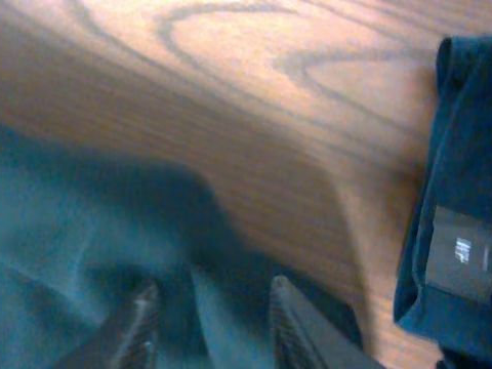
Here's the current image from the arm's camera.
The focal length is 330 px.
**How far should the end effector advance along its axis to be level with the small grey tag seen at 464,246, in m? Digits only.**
0.062

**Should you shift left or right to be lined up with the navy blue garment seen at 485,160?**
right

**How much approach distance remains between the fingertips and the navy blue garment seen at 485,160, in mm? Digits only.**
84

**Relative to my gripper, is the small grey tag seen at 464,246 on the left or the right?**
right

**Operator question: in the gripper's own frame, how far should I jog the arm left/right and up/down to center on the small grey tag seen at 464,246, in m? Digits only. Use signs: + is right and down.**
0.123, 0.024

